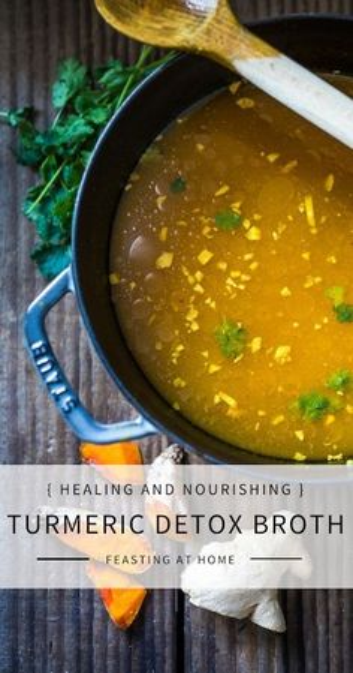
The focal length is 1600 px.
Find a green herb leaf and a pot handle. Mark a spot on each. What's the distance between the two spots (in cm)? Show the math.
Green herb leaf: pixel (69, 81), depth ≈ 100.0 cm
Pot handle: pixel (60, 378), depth ≈ 92.5 cm
Gap across the image ≈ 18.4 cm
Depth gap = 100.0 - 92.5 = 7.5 cm
Total distance = sqrt(gap across the image^2 + depth gap^2) = sqrt(18.4^2 + 7.5^2) = 19.9 cm
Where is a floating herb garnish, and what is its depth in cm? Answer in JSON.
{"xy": [231, 339], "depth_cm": 94.8}
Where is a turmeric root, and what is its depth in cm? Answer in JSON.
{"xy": [118, 595], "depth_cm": 100.6}
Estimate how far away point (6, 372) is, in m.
1.02
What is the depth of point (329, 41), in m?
0.95
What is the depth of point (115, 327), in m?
0.96
